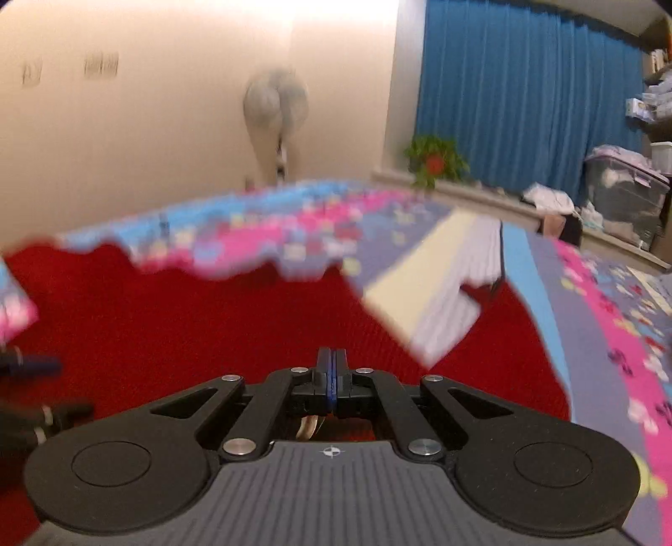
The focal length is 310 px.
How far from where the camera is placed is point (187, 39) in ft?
3.903

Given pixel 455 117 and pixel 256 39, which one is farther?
pixel 455 117

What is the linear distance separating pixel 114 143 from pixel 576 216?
2.437 metres

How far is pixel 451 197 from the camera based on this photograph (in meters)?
1.684

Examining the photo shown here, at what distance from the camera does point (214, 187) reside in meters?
1.802

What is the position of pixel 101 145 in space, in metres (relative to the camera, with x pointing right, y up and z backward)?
(-1.084, 0.637, -1.077)

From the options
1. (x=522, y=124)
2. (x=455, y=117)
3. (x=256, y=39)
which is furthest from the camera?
(x=455, y=117)

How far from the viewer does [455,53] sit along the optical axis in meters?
1.826

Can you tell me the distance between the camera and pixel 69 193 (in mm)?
1015

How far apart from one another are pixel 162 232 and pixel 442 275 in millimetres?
568

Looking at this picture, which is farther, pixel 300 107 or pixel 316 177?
pixel 316 177

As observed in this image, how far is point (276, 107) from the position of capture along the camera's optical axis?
1639 mm

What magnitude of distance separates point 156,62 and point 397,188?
1.545 m

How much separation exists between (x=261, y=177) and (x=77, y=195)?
4.125ft

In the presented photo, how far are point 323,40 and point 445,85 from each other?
0.985m

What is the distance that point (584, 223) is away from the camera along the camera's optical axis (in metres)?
1.331

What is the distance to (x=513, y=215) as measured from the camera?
1532 millimetres

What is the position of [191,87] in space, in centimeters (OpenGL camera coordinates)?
(-78.3, 107.1, -137.0)

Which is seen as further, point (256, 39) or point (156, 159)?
point (256, 39)

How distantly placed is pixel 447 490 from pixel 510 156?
2445 millimetres

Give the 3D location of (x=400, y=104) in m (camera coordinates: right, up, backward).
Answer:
(0.459, 1.192, -1.861)

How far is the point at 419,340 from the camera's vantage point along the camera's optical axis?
35.0cm

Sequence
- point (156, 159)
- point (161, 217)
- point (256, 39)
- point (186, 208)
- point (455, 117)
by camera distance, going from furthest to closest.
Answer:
1. point (455, 117)
2. point (256, 39)
3. point (156, 159)
4. point (186, 208)
5. point (161, 217)
